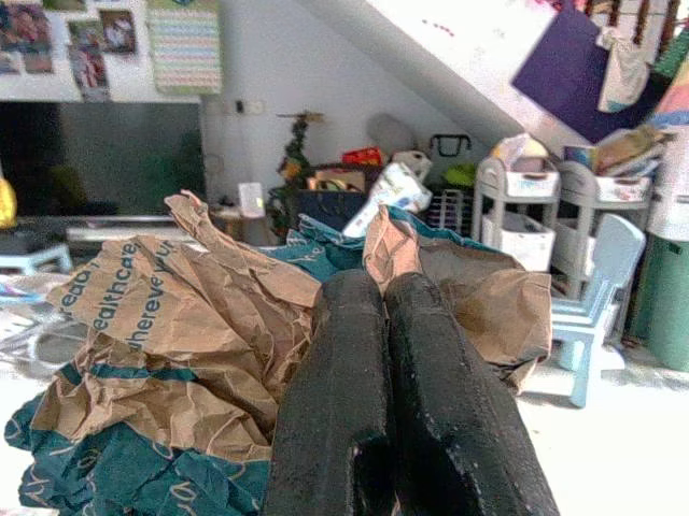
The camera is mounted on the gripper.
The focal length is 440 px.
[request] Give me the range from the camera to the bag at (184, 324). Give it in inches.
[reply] 4.2 in
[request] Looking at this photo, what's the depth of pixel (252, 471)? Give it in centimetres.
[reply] 8.9 cm
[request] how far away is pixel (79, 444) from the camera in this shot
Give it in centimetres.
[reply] 10.4 cm
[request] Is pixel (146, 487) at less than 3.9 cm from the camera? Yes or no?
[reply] No
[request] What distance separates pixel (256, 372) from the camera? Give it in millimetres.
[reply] 104 mm
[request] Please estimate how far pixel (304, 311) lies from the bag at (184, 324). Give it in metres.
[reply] 0.029 m
